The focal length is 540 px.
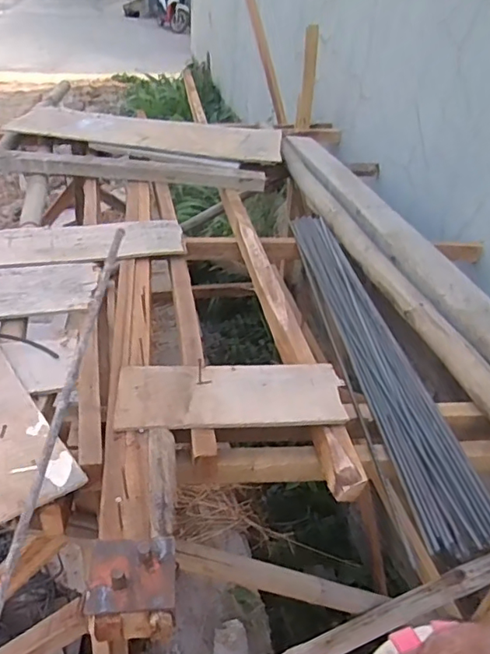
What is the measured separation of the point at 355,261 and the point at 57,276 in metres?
0.80

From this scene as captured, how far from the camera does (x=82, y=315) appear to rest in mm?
1064

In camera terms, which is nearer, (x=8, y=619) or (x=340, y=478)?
(x=340, y=478)

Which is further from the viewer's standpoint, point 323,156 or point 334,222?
point 323,156

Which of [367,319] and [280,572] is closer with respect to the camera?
[280,572]

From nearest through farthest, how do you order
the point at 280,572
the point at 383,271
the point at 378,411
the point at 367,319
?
the point at 378,411 → the point at 280,572 → the point at 367,319 → the point at 383,271

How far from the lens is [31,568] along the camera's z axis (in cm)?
103.0

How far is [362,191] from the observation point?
5.765 feet

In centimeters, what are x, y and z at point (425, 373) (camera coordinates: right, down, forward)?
(68.7, 17.8, 205.6)

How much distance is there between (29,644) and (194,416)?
735 millimetres

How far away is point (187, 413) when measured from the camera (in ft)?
2.71

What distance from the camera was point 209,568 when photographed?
100.6cm

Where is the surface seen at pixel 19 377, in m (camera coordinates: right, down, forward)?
(-0.373, 0.084, 0.874)

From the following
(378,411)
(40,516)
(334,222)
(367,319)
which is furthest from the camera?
(334,222)

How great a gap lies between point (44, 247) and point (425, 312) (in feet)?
2.91

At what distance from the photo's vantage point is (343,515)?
251.0 centimetres

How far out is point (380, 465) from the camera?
0.89 metres

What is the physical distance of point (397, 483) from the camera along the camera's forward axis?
2.845 ft

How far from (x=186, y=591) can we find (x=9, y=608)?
53.5 cm

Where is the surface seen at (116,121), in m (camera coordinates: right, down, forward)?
(-0.523, -0.833, 2.212)

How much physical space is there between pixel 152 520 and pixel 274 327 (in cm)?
55.9

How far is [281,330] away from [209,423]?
1.110 ft

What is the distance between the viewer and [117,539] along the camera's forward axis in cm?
64.9
